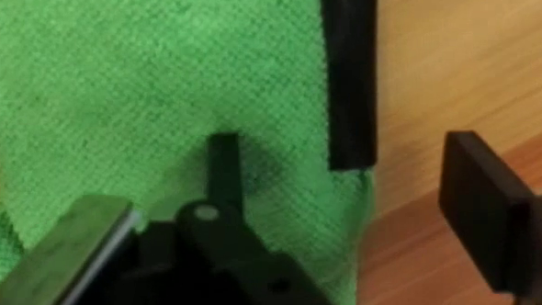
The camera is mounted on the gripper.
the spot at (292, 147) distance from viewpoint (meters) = 0.170
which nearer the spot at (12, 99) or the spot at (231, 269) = spot at (231, 269)
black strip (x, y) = (351, 71)
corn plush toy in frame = N
